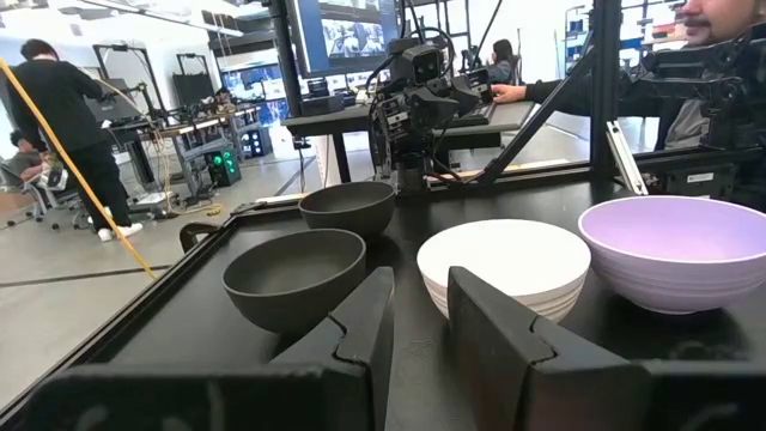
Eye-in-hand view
Operator: Where does the black bowl at pixel (296,274) sit laterally compared with the fingertips?
Robot: Left 12.0 cm.
Operator: What forward advance puts the fingertips level with the black bowl at pixel (296,274)?
Robot: 32.2 cm.
